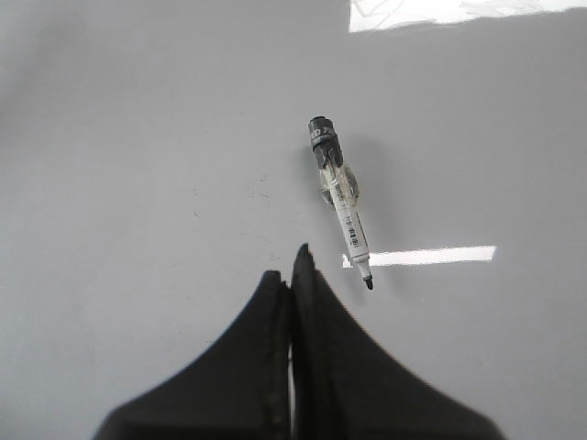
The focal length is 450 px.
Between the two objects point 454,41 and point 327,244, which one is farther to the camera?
point 454,41

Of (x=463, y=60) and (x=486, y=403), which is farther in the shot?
(x=463, y=60)

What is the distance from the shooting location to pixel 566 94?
0.375 meters

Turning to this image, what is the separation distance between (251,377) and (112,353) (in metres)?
0.320

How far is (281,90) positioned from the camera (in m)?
0.387

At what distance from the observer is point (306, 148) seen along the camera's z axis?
0.375 m

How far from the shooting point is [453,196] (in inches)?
14.20

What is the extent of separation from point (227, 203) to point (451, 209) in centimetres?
18.0

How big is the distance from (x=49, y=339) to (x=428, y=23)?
406mm

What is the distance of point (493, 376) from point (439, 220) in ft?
0.392

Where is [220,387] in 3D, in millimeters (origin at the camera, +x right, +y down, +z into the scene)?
(-11, 27, 66)

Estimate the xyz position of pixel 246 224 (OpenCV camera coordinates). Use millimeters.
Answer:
(-39, 20, 363)

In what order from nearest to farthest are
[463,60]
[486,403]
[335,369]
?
[335,369] < [486,403] < [463,60]

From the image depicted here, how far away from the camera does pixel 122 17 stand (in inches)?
16.07

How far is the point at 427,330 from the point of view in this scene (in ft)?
1.117

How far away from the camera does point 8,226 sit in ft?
1.216

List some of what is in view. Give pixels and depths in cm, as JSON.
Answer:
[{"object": "marker", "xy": [341, 203], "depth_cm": 33.9}]

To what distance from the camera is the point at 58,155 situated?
38.2cm
